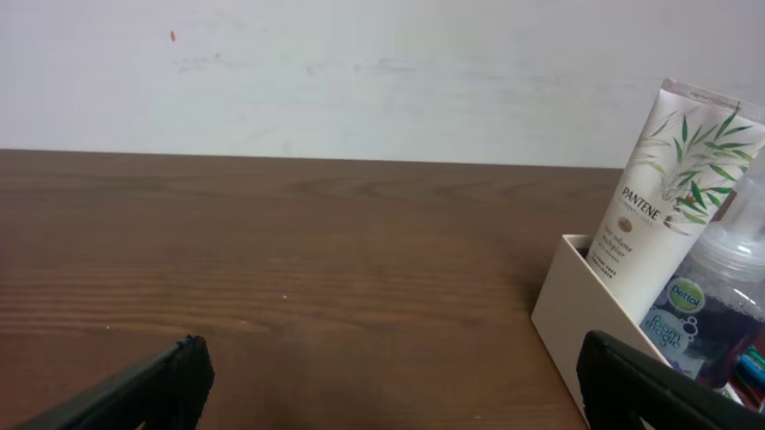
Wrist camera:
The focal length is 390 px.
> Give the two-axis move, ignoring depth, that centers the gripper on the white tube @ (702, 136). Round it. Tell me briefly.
Roughly 7 in right and 1 in up.
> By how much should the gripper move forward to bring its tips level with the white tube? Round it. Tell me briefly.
About 5 in, forward only.
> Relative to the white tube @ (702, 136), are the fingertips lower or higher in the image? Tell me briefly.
The fingertips are lower in the image.
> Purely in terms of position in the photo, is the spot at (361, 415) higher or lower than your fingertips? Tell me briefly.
In the photo, the spot at (361, 415) appears lower than the fingertips.
